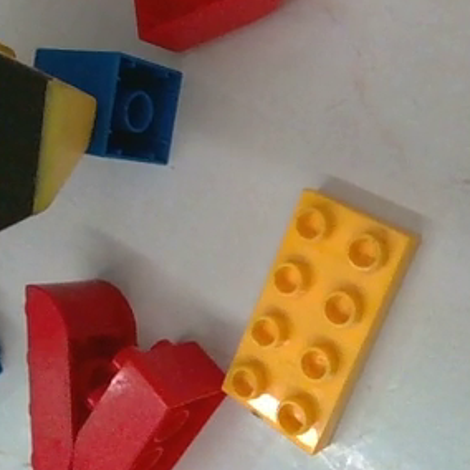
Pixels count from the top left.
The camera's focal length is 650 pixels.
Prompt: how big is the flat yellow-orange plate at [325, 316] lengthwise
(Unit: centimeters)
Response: 6.2

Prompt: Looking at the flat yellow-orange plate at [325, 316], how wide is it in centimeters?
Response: 3.2

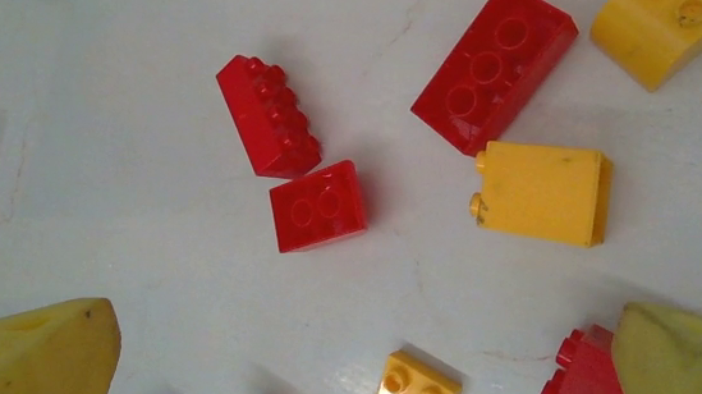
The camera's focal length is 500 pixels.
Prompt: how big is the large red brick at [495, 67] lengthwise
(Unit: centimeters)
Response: 6.4

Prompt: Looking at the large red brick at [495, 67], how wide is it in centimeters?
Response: 3.7

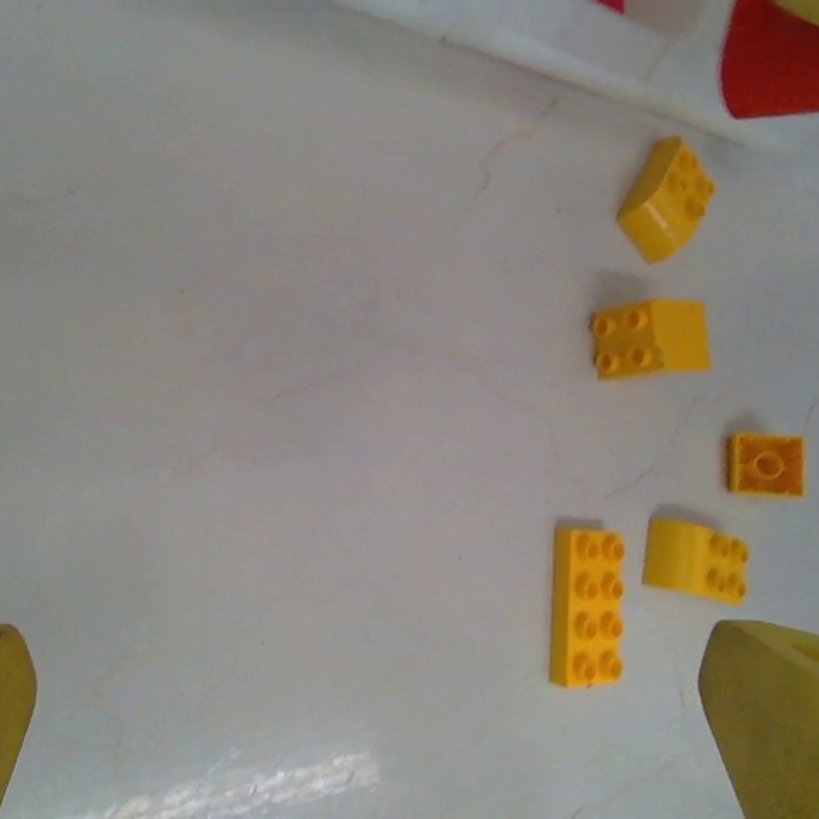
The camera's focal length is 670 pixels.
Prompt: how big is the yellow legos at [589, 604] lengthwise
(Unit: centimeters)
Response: 6.2

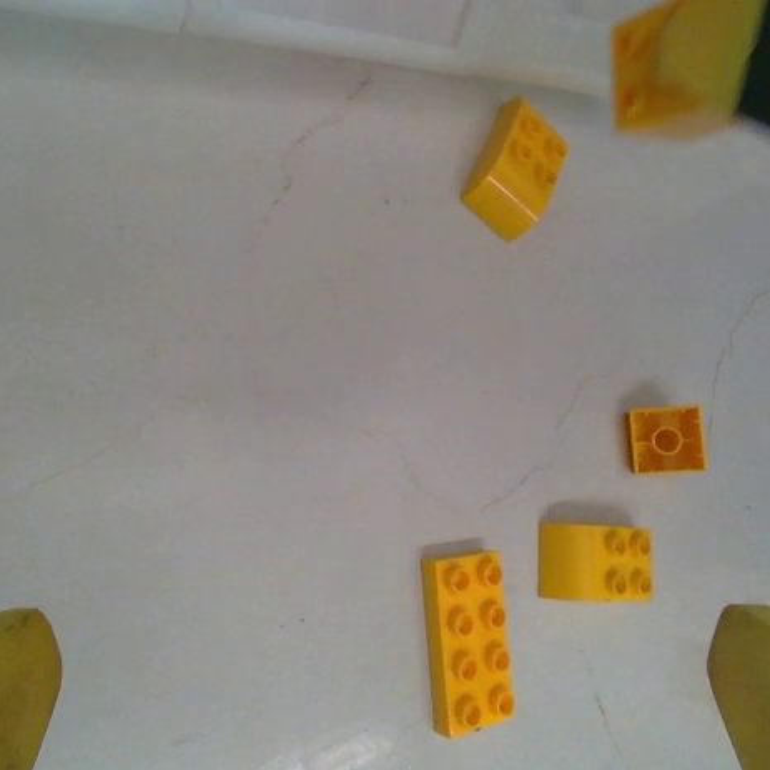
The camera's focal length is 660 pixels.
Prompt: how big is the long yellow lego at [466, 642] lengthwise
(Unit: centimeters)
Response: 6.2

